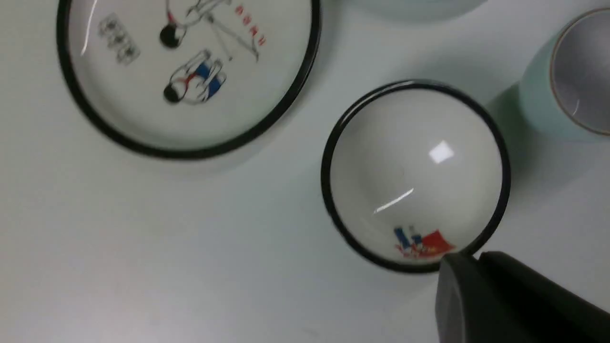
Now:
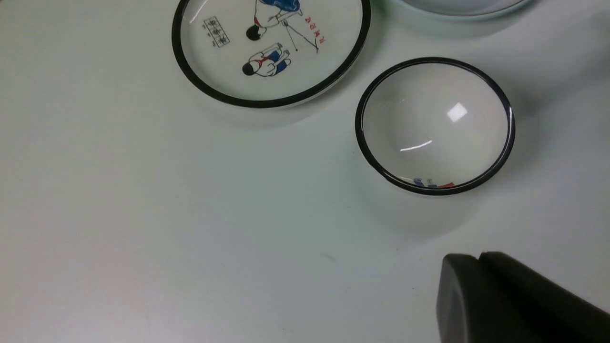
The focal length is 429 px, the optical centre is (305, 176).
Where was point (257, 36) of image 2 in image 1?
[175, 41]
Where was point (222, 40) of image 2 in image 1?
[129, 51]
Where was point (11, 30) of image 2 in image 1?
out of view
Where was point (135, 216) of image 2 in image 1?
[63, 302]
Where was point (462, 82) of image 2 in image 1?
[449, 111]
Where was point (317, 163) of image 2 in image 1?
[278, 210]
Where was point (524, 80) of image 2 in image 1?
[511, 79]
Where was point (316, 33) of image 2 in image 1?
[253, 30]
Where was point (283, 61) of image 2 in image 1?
[215, 77]
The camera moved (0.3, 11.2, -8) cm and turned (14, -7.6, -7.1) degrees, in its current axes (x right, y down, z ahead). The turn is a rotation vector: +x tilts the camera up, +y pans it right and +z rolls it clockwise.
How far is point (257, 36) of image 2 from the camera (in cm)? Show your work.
Match in image 1: (175, 41)
Lens distortion: small
Without the rotation = (175, 41) rotated by (-14, 7.6, 7.1) degrees = (250, 142)
Parallax in y = 142 - 36 = 106 px
Pixels from centre = 142 - 176 = -34 px
Depth = (focal length * move down - pixels from centre * move ahead) / parallax = (429 * 11.2 - (-34) * (-8)) / 106 = (4804.8 - 272) / 106 = 4532.8 / 106 = 42.8 cm
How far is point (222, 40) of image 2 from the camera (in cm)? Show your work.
Match in image 1: (129, 51)
Lens distortion: small
Without the rotation = (129, 51) rotated by (-14, 7.6, 7.1) degrees = (207, 146)
Parallax in y = 146 - 40 = 106 px
Pixels from centre = 146 - 176 = -30 px
Depth = (focal length * move down - pixels from centre * move ahead) / parallax = (429 * 11.2 - (-30) * (-8)) / 106 = (4804.8 - 240) / 106 = 4564.8 / 106 = 43.1 cm
